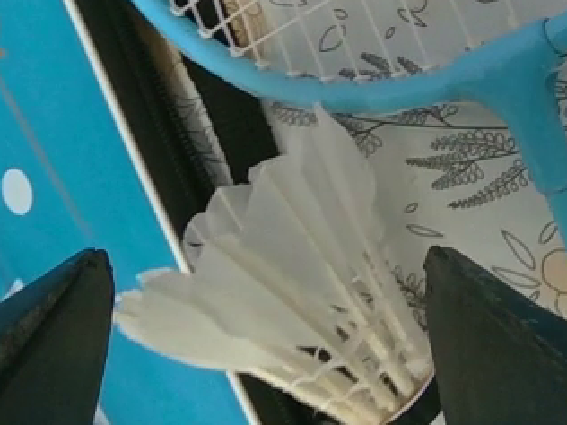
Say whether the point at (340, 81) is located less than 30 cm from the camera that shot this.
yep
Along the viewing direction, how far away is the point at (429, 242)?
Roughly 18.3 cm.
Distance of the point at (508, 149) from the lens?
Close to 16.6 cm.
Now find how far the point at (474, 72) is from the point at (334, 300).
Best guess: 5.4 cm.
